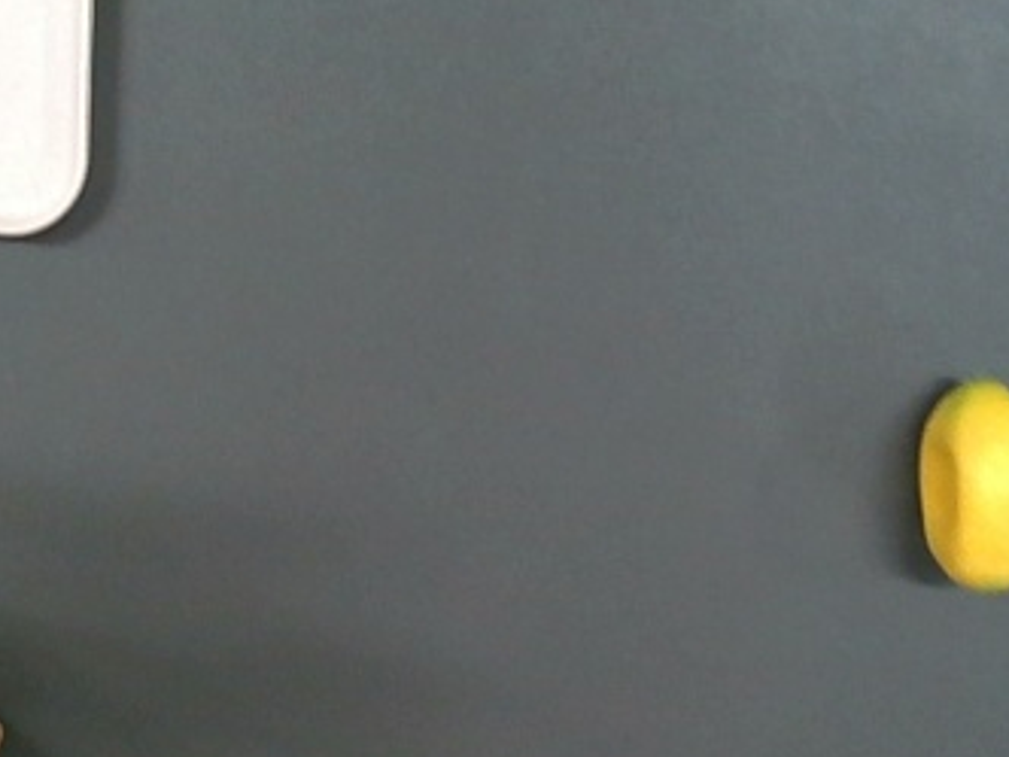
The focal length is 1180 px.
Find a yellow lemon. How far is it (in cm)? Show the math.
Pixel: (986, 445)
Opposite edges: (984, 381), (984, 591)
Apparent size = 591 - 381 = 210 px
Physical size ≈ 8.2 cm
Distance = focal length × physical size / apparent size = 1180 × 8.2 / 210 = 46.1 cm
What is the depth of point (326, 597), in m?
0.522
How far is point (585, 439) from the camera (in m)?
0.497
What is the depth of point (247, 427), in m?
0.504
